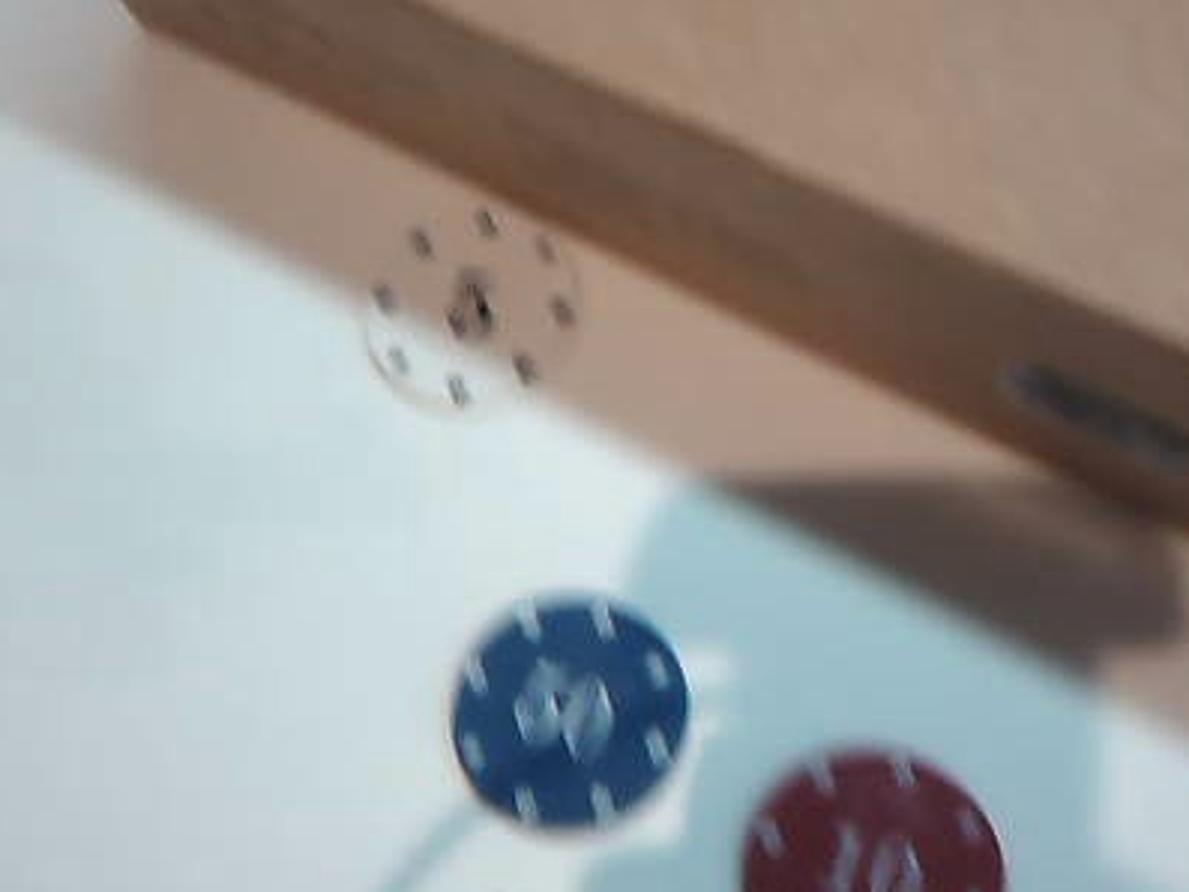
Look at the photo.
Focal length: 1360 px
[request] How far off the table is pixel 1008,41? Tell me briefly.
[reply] Its height is 6.7 cm.
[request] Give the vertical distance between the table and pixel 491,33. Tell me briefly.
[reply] It's 6.6 cm up.
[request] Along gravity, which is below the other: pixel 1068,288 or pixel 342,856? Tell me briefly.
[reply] It's pixel 342,856.
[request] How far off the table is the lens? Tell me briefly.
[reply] It's 22.4 cm up.
